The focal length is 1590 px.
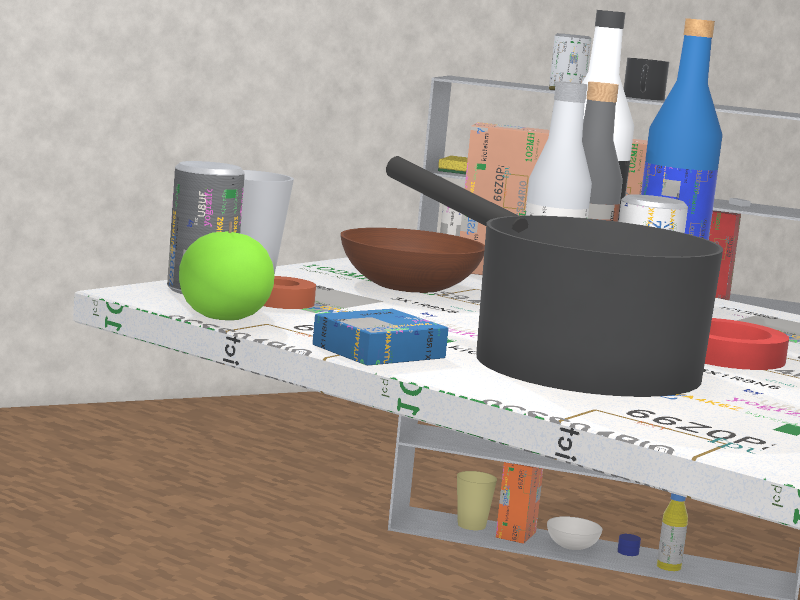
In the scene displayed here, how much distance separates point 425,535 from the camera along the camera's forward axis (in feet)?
10.92

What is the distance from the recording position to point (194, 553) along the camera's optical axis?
3.11 meters

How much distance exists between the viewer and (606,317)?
125.9 cm

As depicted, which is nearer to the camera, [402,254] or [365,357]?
[365,357]

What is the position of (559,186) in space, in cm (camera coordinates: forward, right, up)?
(149.2, 15.0, 10.7)

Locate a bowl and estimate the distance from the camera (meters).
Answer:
[410, 264], 1.584 meters

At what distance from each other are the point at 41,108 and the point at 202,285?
103.44 inches

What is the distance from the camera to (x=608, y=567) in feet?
10.63

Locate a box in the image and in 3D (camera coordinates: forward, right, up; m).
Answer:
[380, 336], at (1.296, -0.016, -0.030)

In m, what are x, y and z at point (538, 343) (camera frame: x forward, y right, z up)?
(1.280, 0.112, -0.035)

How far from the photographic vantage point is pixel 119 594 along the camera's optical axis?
2.87m

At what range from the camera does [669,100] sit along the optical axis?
164.3cm

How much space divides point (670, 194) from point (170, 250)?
0.52 m

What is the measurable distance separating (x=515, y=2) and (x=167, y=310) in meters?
3.22

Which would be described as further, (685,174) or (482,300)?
(685,174)

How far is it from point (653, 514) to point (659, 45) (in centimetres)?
172.0

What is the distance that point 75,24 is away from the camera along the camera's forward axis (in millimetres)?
3864

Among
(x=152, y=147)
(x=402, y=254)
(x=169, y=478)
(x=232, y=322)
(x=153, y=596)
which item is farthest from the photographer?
(x=152, y=147)

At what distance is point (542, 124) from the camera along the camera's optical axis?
4.63m
